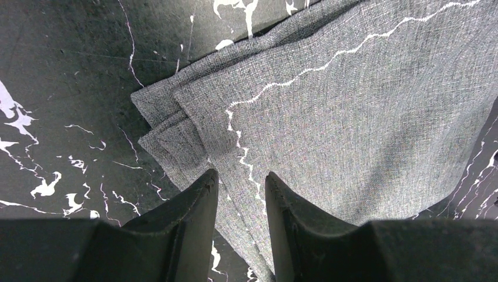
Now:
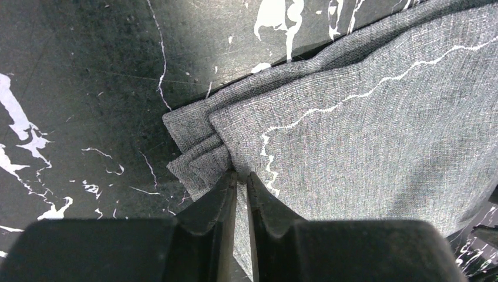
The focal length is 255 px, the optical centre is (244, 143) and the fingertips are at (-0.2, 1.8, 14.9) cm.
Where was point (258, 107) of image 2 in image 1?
[217, 82]
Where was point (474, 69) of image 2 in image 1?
[427, 39]
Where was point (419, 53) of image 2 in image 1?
[370, 26]
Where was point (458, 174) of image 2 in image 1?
[427, 144]
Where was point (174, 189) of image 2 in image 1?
[155, 163]
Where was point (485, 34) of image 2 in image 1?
[432, 5]
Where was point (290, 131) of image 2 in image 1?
[253, 105]
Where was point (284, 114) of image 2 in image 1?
[244, 88]
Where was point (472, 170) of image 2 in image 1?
[441, 140]
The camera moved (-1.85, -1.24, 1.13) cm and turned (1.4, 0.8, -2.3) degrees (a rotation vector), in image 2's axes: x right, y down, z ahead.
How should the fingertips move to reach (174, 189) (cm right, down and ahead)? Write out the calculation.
Match in image 1: (155, 163)
Lens distortion: small
With the camera's turn undone = (155, 163) rotated by (-1.4, -0.8, 2.3) degrees = (150, 166)
Shift in x = 150 - 174 = -24 px
Pixels from centre = 150 - 244 = -94 px
Depth = (focal length * move right - pixels from centre * move ahead) / shift = (255 * (-1.85) - (-94) * 1.13) / (-24) = (-471.75 - (-106.22)) / (-24) = -365.53 / (-24) = 15.2 cm
Right of the camera = (x - centre x) * depth / focal length = (174 - 244) * 15.2 / 255 = -4.2 cm
Down from the camera = (y - centre y) * depth / focal length = (189 - 143) * 15.2 / 255 = 2.7 cm
Offset = (right, down, depth) - fingertips = (-4.2, 2.7, 15.2) - (-0.2, 1.8, 14.9) = (-4.0, 0.9, 0.3) cm
Would the fingertips close on that exact spot? maybe
